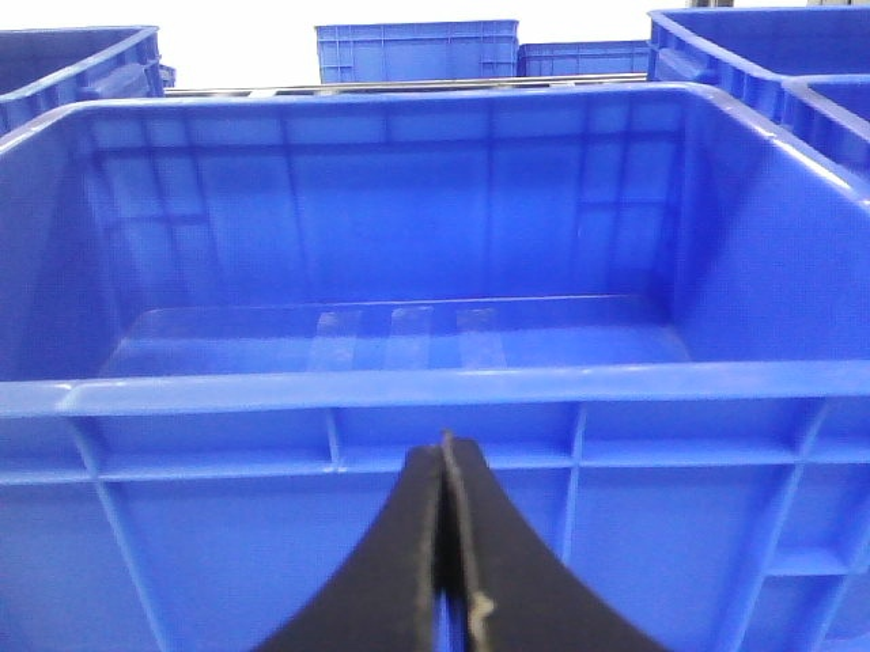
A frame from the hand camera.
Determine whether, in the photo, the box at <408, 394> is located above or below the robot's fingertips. Above.
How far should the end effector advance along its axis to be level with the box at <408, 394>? 0.057 meters.
